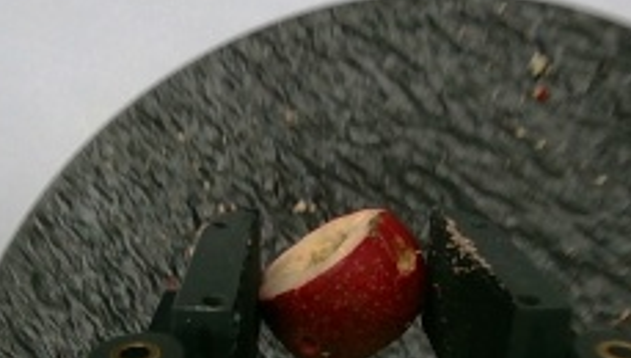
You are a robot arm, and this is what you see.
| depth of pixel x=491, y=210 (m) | 0.151 |
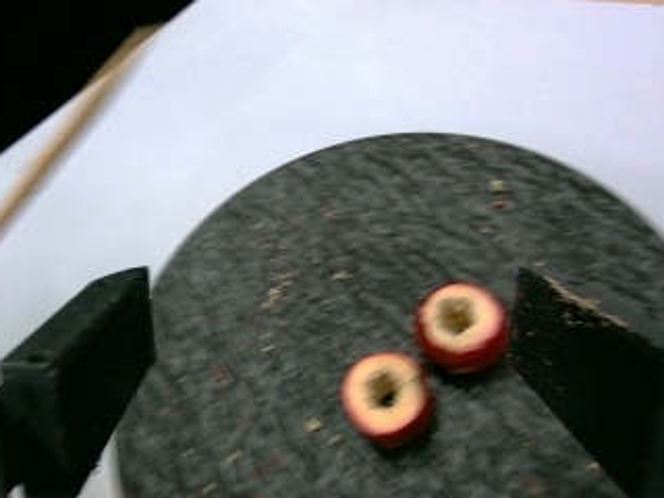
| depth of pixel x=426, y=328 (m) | 0.155 |
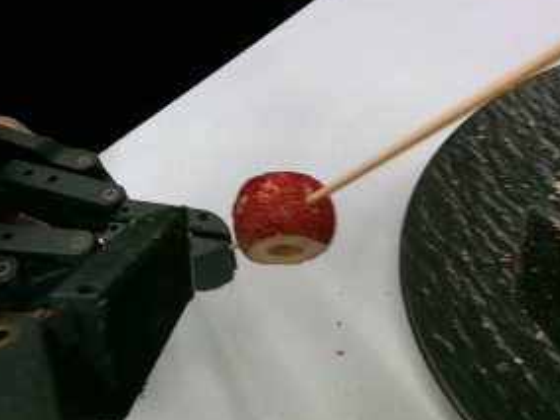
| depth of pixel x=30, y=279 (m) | 0.163 |
